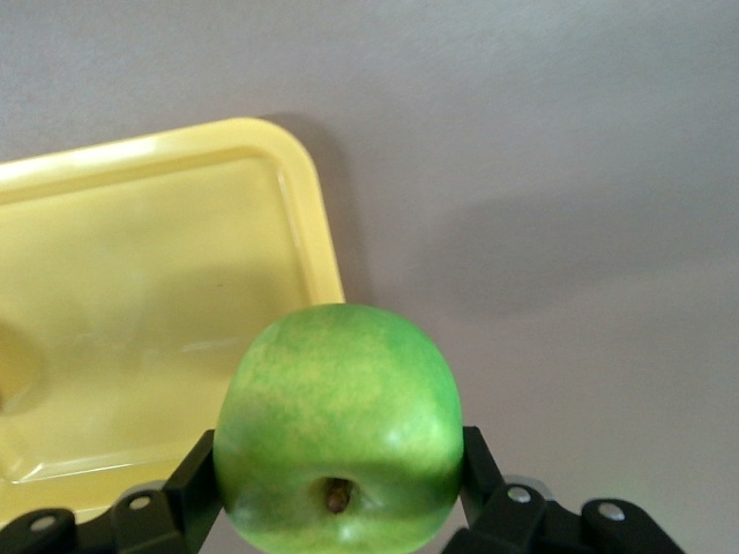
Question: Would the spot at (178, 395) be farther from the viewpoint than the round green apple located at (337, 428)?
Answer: Yep

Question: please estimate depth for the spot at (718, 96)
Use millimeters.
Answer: The camera is 255 mm from the spot at (718, 96).

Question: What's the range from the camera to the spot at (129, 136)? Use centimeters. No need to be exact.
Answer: Roughly 26 cm.

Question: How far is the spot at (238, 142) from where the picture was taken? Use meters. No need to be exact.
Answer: That's 0.23 m.

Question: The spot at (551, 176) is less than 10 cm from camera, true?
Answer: Nope

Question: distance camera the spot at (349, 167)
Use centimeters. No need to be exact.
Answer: Close to 27 cm.

